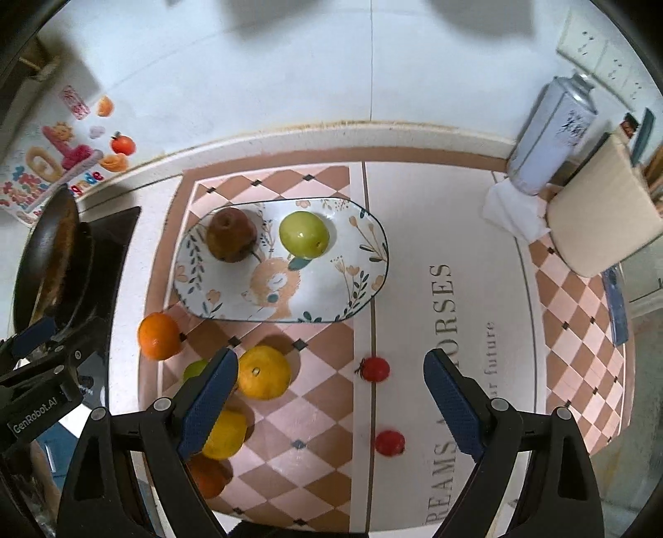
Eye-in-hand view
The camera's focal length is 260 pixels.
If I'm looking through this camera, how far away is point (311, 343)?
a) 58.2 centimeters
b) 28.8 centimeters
b
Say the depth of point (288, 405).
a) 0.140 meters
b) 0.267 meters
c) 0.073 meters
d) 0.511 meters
b
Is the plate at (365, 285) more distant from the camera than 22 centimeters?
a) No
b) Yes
b
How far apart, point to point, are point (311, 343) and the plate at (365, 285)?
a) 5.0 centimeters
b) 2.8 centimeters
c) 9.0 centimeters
c
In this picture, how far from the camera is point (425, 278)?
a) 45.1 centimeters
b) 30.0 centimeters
b
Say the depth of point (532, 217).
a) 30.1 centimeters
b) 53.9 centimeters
a
